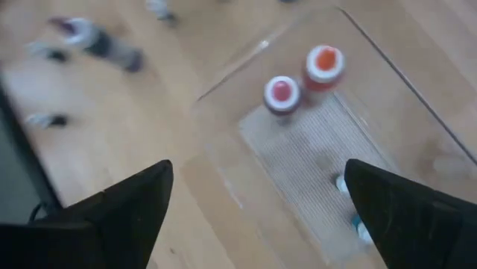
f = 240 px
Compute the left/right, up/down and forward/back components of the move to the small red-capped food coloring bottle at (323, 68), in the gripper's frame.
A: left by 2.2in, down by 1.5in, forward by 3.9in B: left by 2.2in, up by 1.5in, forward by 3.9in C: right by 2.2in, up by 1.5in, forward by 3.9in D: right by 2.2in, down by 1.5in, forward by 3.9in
C
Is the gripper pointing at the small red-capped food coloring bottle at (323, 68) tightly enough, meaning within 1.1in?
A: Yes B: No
B
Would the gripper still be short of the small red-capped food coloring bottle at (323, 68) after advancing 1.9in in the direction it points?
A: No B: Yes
B
